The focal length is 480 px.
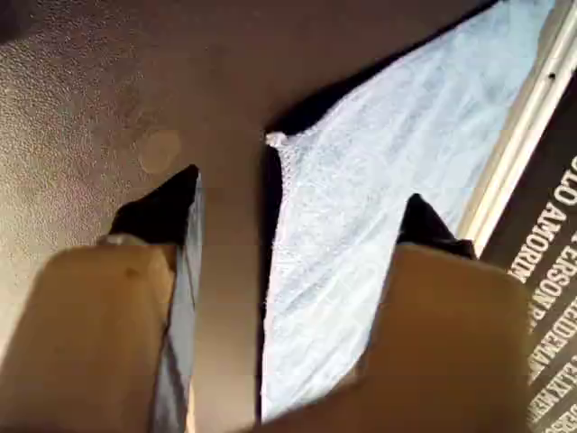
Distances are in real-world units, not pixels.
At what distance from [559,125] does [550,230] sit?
15.0cm

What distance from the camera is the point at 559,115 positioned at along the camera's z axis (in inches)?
20.96

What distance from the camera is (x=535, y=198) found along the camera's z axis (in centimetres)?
61.0

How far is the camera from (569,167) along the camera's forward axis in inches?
22.04

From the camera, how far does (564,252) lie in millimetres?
623

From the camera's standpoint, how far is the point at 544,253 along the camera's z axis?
0.646m

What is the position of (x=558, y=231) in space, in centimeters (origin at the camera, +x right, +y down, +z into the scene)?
(37.8, 1.0, 61.3)

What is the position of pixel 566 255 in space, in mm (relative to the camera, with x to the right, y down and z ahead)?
(395, 42, 623)

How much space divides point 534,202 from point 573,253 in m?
0.084

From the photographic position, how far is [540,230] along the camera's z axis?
24.78 inches

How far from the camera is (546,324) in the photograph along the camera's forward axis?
70.6cm

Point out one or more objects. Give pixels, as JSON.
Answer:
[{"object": "cloth", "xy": [380, 208]}]

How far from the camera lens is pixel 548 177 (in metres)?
0.584
